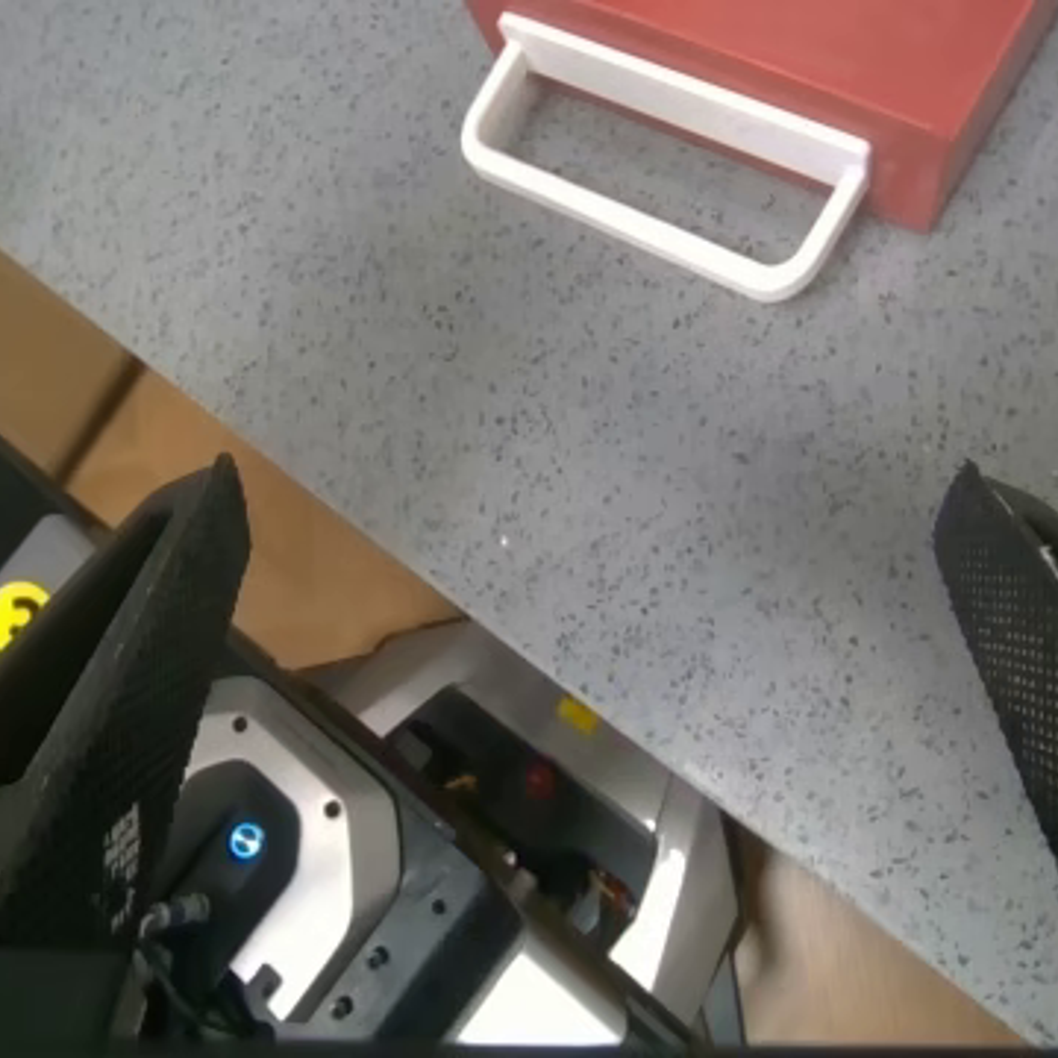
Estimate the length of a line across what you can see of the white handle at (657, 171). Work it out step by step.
Physical size: about 5.8 cm
Endpoints: (632, 241), (692, 78)
Size in the image = sqrt((692 - 632)^2 + (241 - 78)^2) = 174 px
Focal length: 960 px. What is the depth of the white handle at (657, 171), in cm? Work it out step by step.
Distance = focal length * physical size / size in the image = 960 * 5.8 / 174 = 32.0 cm
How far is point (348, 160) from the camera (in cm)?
43.1
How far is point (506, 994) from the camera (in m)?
0.382
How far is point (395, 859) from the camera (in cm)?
41.9
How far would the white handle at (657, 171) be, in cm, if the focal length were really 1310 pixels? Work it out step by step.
Distance = focal length * physical size / size in the image = 1310 * 5.8 / 174 = 43.7 cm
